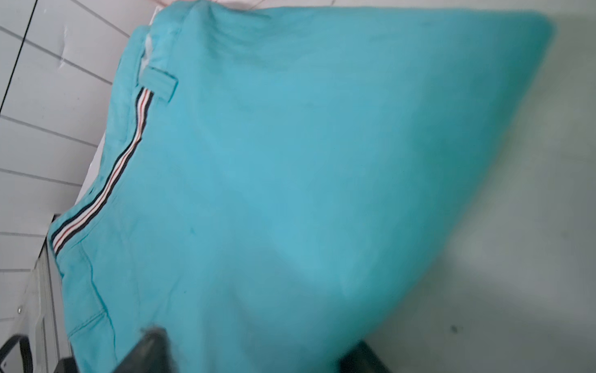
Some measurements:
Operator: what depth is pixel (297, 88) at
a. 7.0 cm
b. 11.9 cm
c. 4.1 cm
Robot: b.
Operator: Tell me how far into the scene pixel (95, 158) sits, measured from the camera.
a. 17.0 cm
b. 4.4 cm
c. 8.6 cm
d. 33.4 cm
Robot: d.
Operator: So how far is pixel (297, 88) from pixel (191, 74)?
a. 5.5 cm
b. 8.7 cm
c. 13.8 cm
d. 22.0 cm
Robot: b.
